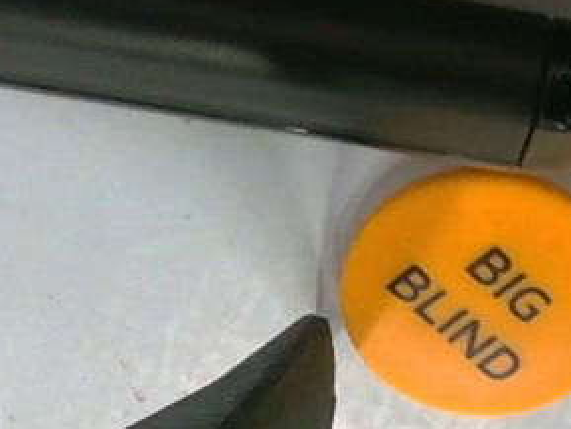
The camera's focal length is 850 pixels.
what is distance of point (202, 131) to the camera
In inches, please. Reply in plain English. From the lens, point (202, 131) is about 5.5 in away.
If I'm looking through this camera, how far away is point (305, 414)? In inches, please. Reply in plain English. In this image, the depth of point (305, 414) is roughly 4.7 in.
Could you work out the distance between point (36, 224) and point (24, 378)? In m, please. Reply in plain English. The distance of point (36, 224) from point (24, 378) is about 0.035 m.
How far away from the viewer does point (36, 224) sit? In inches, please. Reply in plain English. In camera coordinates, point (36, 224) has a depth of 6.1 in.
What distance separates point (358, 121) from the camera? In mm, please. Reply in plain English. Relative to the camera, point (358, 121) sits at a depth of 111 mm.
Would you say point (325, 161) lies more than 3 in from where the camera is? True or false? true
